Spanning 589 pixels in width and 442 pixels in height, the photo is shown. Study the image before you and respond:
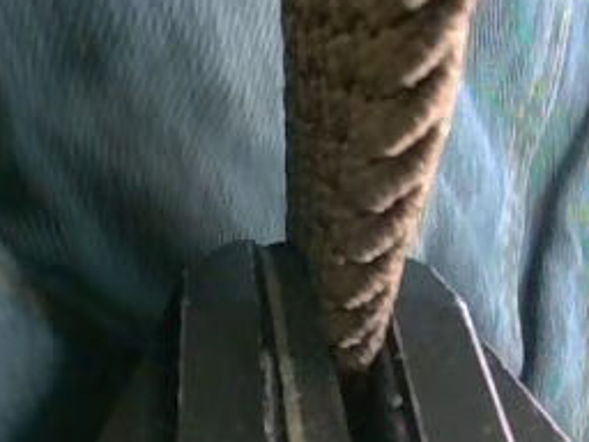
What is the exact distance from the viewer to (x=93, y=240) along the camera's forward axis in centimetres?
8.8

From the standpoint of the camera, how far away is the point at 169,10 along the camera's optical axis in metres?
0.09

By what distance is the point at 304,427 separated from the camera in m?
0.07

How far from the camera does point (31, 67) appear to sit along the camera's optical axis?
0.266 ft

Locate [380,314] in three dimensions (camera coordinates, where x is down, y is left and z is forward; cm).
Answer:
(0.7, -0.6, 7.0)

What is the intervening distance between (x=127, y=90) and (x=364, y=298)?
0.113 feet

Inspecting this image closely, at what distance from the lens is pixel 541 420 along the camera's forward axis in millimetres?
67

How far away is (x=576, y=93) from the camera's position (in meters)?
0.18

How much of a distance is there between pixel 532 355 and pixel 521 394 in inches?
3.96

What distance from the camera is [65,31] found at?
0.08m

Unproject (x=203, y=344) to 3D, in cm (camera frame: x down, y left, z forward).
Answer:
(0.9, 0.7, 6.9)

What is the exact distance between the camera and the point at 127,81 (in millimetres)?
89

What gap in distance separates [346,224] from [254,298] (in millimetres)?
14

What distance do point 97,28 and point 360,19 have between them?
0.04 m

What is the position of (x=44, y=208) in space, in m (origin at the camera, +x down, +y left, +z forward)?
(-0.001, 0.023, 0.084)

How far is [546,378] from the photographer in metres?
0.17
